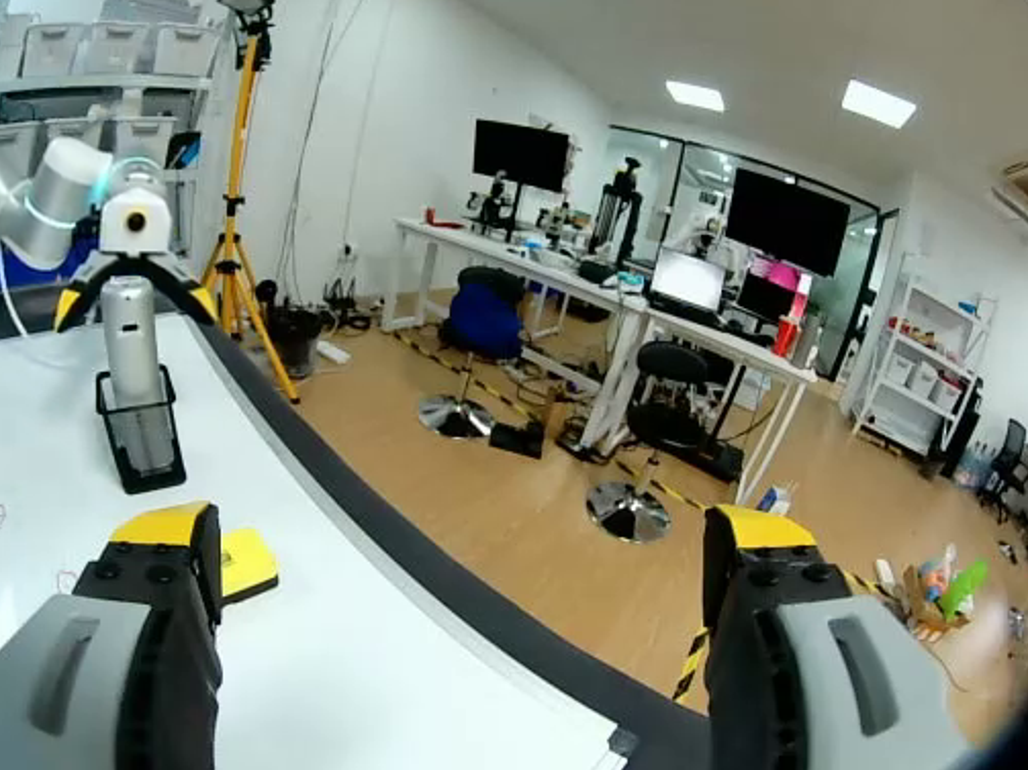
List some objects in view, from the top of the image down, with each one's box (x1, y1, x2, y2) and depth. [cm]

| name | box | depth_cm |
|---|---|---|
| white storage bin | [153, 25, 219, 78] | 132.9 |
| yellow tripod | [202, 33, 300, 404] | 167.0 |
| white storage bin | [114, 116, 174, 167] | 131.3 |
| black monitor | [472, 118, 570, 192] | 235.1 |
| black monitor | [726, 170, 850, 276] | 151.0 |
| blue chair | [419, 266, 525, 439] | 176.7 |
| black monitor | [736, 274, 795, 323] | 154.4 |
| black round stool | [587, 341, 707, 543] | 154.4 |

